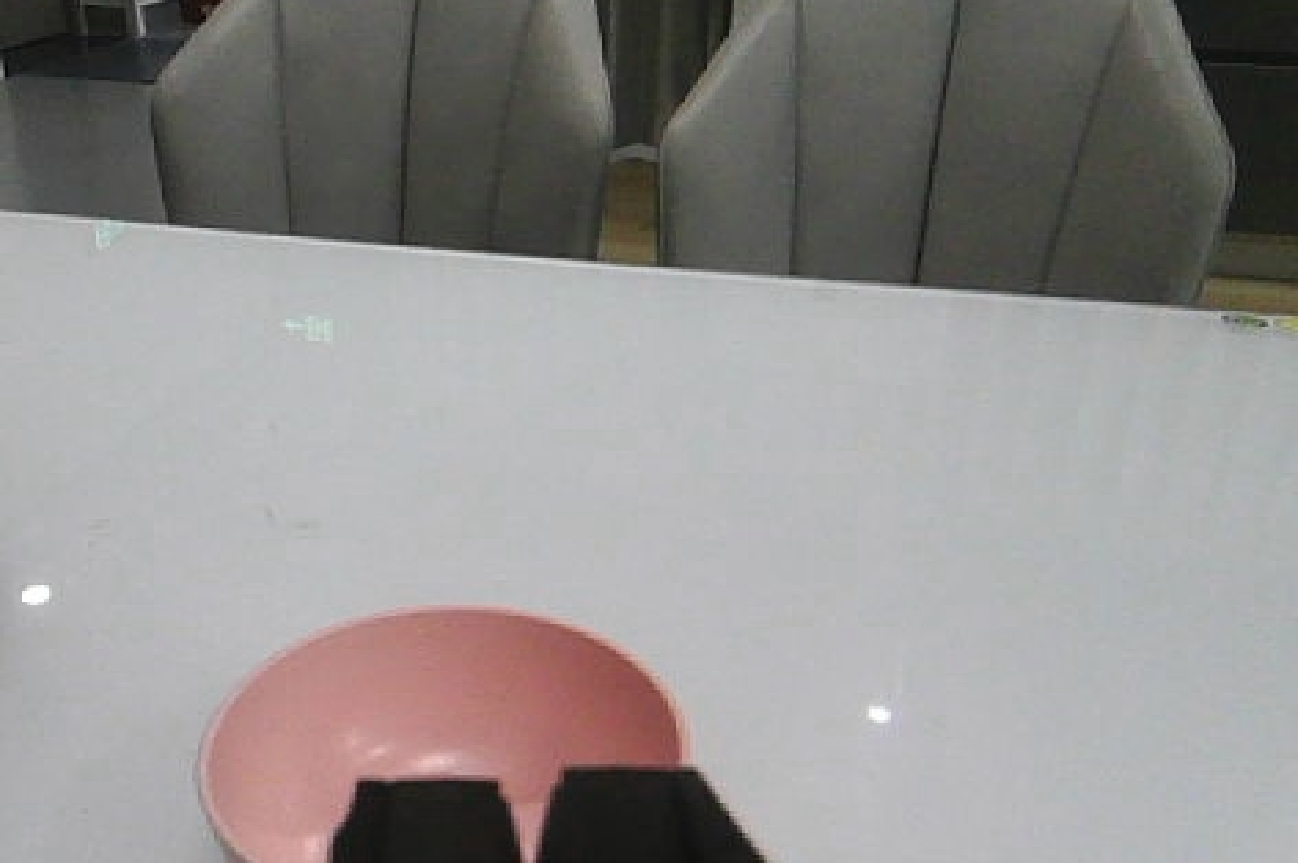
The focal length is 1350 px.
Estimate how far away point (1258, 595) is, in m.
0.549
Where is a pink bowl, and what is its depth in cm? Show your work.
Location: (430, 691)
Opposite edges: (202, 801), (661, 688)
Size in pixels = √((661 - 202)² + (801 - 688)²) = 473 px
Actual size ≈ 13.8 cm
Depth = focal length × actual size / size in pixels = 1350 × 13.8 / 473 = 39.4 cm
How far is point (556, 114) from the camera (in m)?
1.275
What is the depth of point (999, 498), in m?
0.619
